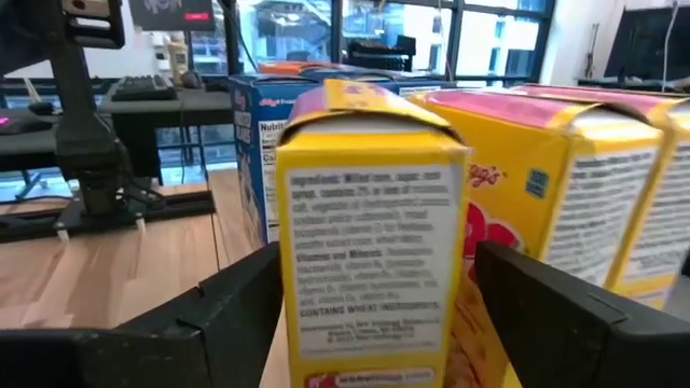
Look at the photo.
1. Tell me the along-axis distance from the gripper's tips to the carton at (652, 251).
0.3 inches
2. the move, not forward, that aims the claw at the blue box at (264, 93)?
Left by 2.3 inches, up by 1.6 inches
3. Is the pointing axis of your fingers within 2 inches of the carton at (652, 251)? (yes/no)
No
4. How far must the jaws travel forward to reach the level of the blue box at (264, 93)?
4.0 inches
